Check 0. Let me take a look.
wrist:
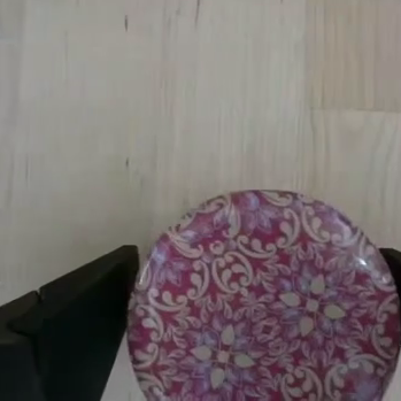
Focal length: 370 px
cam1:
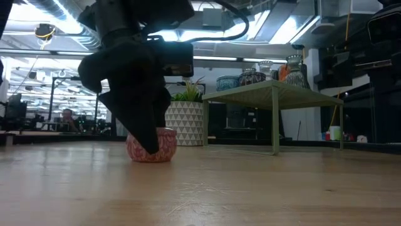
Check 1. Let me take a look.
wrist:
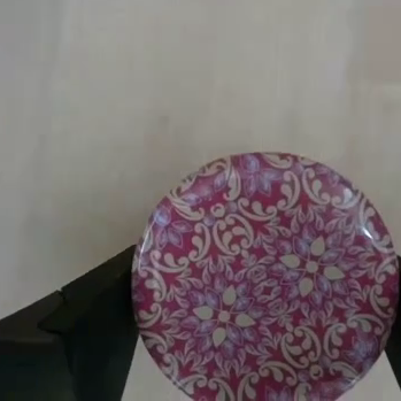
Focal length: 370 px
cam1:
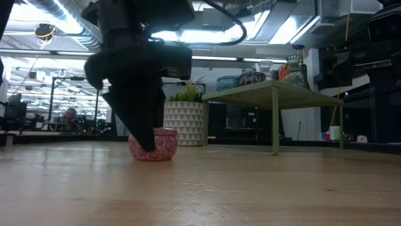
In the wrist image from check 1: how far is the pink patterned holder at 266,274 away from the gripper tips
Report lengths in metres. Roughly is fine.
0.03 m

